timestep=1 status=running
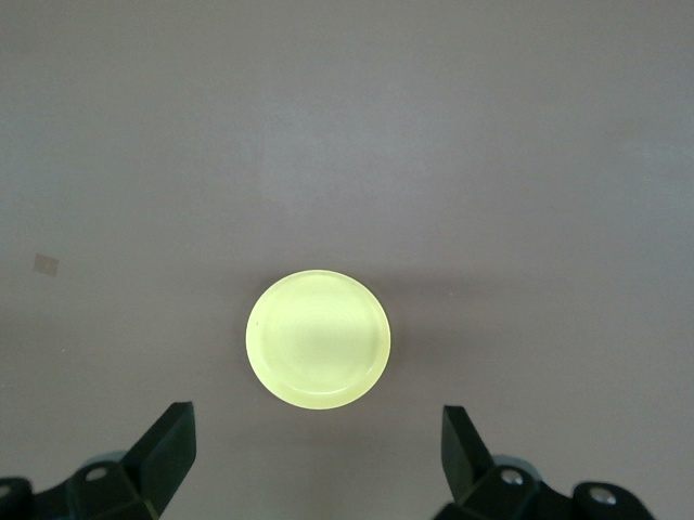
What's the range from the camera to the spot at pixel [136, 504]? 9.0 centimeters
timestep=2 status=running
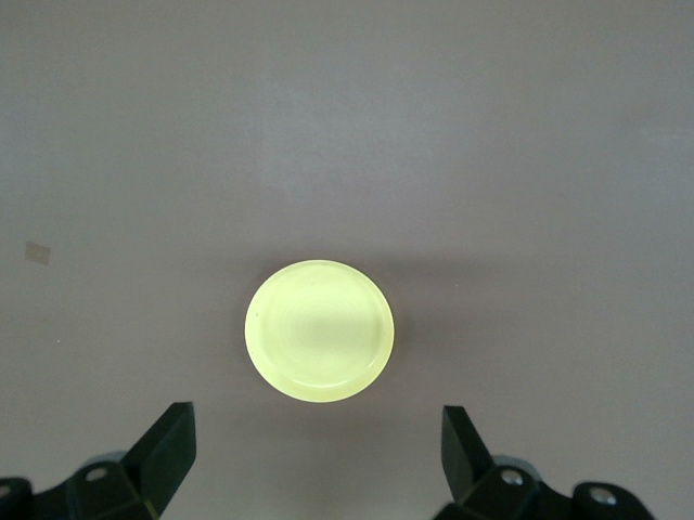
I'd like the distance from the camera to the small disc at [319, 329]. 53.5 centimeters
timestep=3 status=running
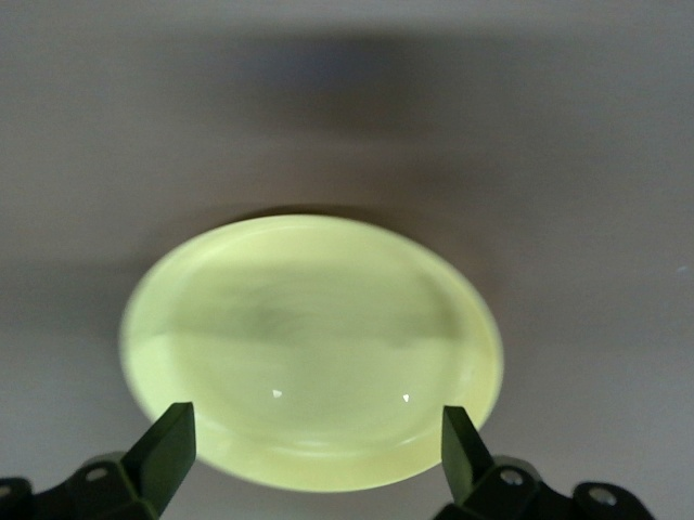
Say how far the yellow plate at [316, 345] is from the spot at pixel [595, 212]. 14.8 centimeters
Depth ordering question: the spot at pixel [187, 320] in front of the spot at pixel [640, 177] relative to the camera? no
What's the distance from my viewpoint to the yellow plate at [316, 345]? 22.2 centimeters
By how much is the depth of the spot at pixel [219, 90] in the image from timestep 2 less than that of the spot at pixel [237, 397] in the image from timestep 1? 7.5 centimeters
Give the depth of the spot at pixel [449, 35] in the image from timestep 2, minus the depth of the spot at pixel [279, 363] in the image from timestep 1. -7.3 centimeters
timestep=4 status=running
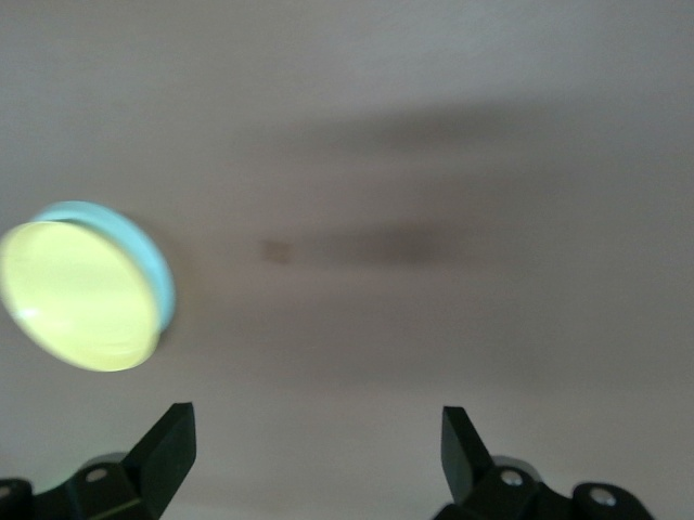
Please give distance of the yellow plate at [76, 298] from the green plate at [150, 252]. 10.4 centimeters
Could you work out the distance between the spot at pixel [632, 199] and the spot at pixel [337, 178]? 24.4 centimeters
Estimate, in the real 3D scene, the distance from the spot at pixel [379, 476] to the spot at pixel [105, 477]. 47.5 centimeters
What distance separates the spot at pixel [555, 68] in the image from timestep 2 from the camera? 48.6 centimeters
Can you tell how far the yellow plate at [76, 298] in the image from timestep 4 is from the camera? 45.6 centimeters
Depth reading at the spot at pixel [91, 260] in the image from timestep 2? 52.4 centimeters
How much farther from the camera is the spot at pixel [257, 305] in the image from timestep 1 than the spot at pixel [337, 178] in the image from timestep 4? 15.9 centimeters
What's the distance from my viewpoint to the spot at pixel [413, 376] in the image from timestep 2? 55.0 centimeters
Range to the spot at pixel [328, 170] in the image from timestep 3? 17.7 centimeters
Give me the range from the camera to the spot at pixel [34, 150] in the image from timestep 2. 50.2 centimeters
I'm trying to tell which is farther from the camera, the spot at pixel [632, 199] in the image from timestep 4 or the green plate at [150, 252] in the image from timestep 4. the green plate at [150, 252] in the image from timestep 4
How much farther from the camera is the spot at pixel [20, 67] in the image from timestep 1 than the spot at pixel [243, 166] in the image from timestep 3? 33.3 centimeters
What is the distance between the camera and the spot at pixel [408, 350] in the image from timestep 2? 54.4 centimeters
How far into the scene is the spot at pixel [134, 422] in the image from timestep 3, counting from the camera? 26.4 centimeters
